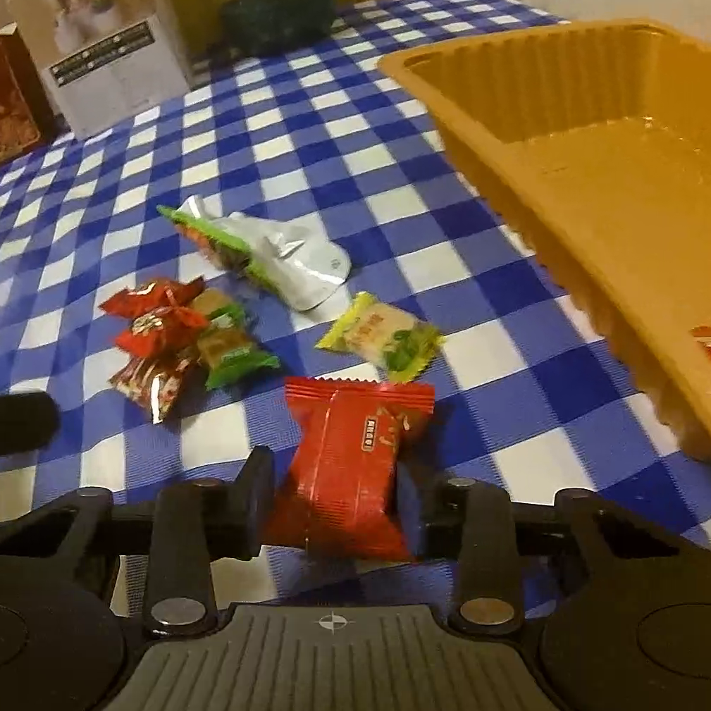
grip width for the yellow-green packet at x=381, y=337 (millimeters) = 25
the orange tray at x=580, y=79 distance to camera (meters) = 0.28
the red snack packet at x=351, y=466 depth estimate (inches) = 5
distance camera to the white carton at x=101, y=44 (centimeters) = 41
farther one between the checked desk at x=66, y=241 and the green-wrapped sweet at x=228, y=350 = checked desk
